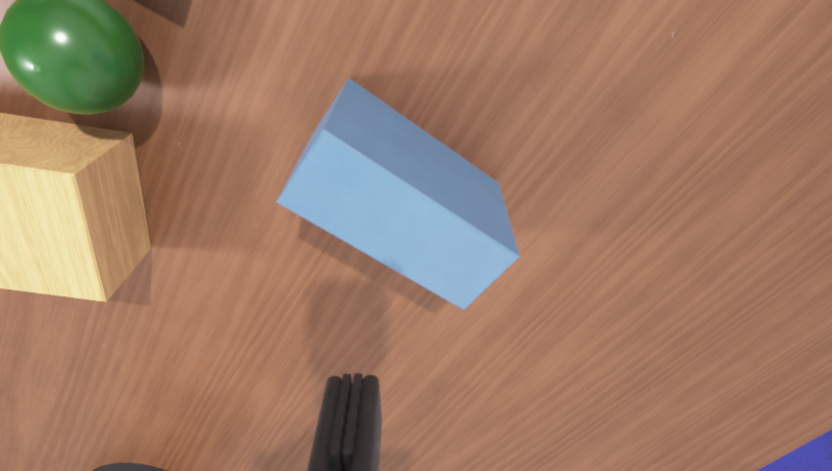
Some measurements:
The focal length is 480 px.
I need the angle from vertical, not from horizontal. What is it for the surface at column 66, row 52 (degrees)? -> 60
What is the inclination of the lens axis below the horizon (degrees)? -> 57
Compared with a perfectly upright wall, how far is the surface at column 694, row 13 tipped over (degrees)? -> 90
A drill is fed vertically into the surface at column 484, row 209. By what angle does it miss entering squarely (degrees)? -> 90
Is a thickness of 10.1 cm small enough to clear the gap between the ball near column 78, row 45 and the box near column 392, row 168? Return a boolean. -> false
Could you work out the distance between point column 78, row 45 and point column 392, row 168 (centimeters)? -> 11.0
